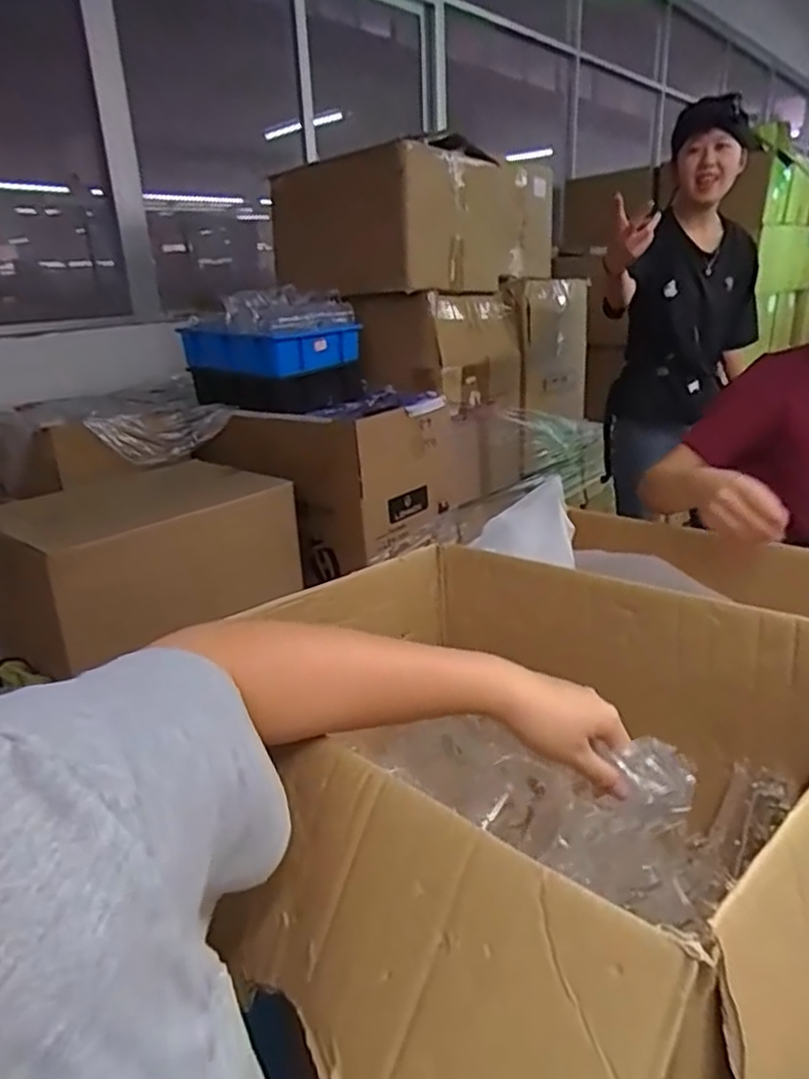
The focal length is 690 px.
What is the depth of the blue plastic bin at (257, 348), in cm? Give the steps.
Opposite edges: (184, 352), (359, 351)
Real size ≈ 42.3 cm
Apparent size = √((359 - 184)² + (352 - 351)²) = 175 px
Depth = focal length × real size / apparent size = 690 × 42.3 / 175 = 166.8 cm
